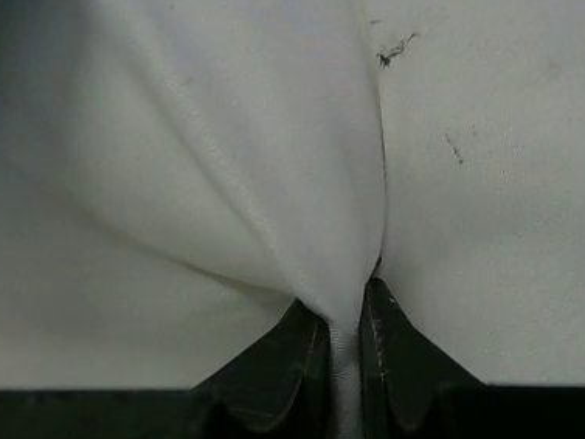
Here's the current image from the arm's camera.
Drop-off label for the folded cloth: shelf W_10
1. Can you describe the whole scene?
Whitish cloth fills most of the view, with folds running down to where it is gathered between two dark gripper fingers at the bottom. To the right is a flatter pale surface with a few small dark marks near its top. The upper left corner is in shadow.
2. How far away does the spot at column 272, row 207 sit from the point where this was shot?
119 millimeters
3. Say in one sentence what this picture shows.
A close-up of pale fabric bunched up and pinched between two dark gripper fingers.
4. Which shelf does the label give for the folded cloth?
Shelf W_10
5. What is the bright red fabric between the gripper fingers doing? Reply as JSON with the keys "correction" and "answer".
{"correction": "The fabric is whitish or pale grey, not bright red.", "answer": "It is bunched into folds and pinched between the fingers."}
